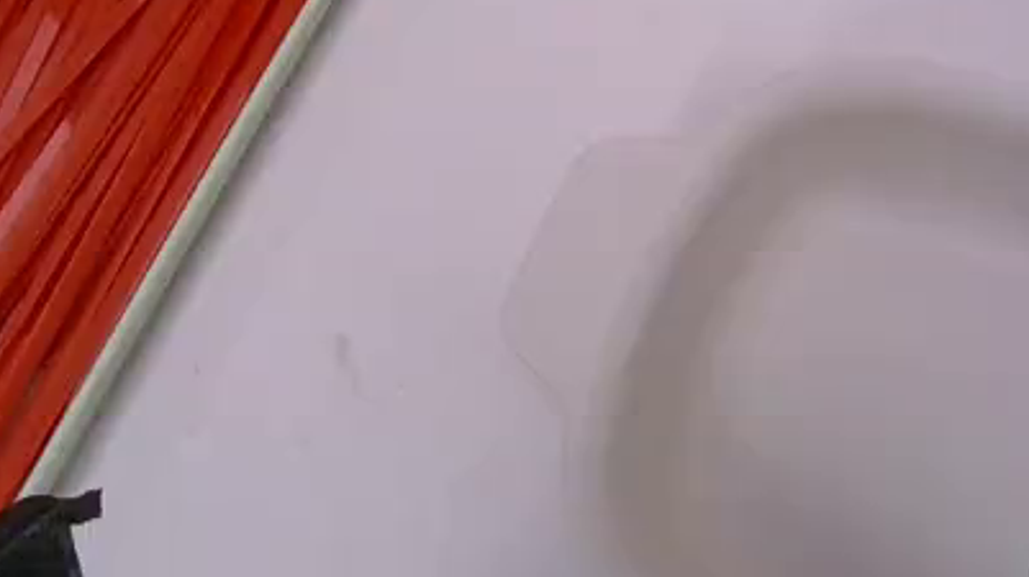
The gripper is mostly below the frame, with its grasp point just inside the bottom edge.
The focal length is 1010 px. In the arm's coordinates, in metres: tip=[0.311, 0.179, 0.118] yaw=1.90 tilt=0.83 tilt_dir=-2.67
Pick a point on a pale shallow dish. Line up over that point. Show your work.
Pale shallow dish: pixel (840, 324)
Spot straight below the gripper: (658, 561)
Gap right in the picture ≈ 0.044 m
Gap up in the picture ≈ 0.056 m
Picture right, in the arm's axes = (cos(yaw), sin(yaw)) = (cos(1.90), sin(1.90)) = (-0.323, 0.946)
Picture up, in the arm's axes = (-sin(yaw), cos(yaw)) = (-0.946, -0.323)
Move = gap right × picture right + gap up × picture up = 0.044 × (-0.323, 0.946) + 0.056 × (-0.946, -0.323) = (-0.067, 0.024) m
New position = tip + move = (0.311, 0.179) + (-0.067, 0.024) = (0.244, 0.203) m
Length of the move = √((-0.067)² + 0.024²) = 0.071 m
Lined up already (within 0.02 m)? 0.071 ≥ 0.02, so no
